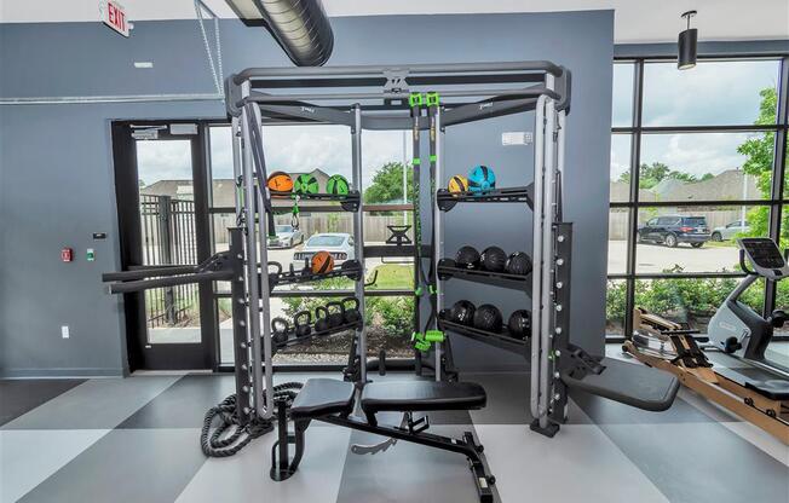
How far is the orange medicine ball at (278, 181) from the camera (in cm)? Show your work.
Edge pixels: (266, 182), (293, 182)
Physical span ≈ 18.9 cm
Apparent span = 293 - 266 = 27 px
Focal length ≈ 370 px
Depth = focal length · physical span / apparent span = 370 · 18.9 / 27 = 259.0 cm
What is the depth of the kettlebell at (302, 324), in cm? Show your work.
Edge pixels: (302, 310), (303, 337)
Physical span ≈ 21.0 cm
Apparent span = √((303 - 302)² + (337 - 310)²) = 27 px
Depth = focal length · physical span / apparent span = 370 · 21.0 / 27 = 287.8 cm
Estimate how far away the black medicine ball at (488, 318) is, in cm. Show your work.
Edge pixels: (473, 318), (502, 318)
Physical span ≈ 22.5 cm
Apparent span = 502 - 473 = 29 px
Depth = focal length · physical span / apparent span = 370 · 22.5 / 29 = 287.1 cm
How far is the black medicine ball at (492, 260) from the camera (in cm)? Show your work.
Edge pixels: (480, 258), (507, 258)
Physical span ≈ 20.0 cm
Apparent span = 507 - 480 = 27 px
Depth = focal length · physical span / apparent span = 370 · 20.0 / 27 = 274.1 cm
